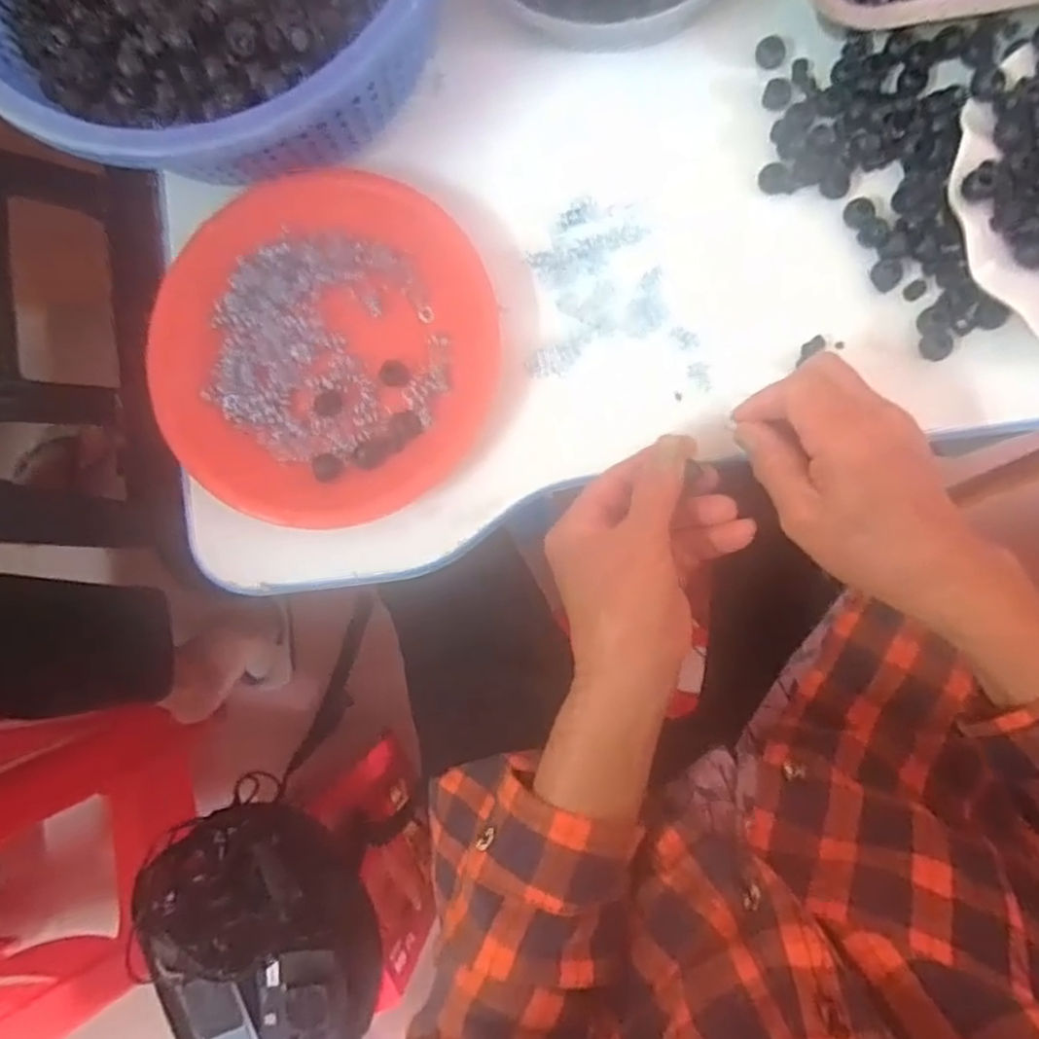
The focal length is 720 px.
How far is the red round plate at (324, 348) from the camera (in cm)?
41.0
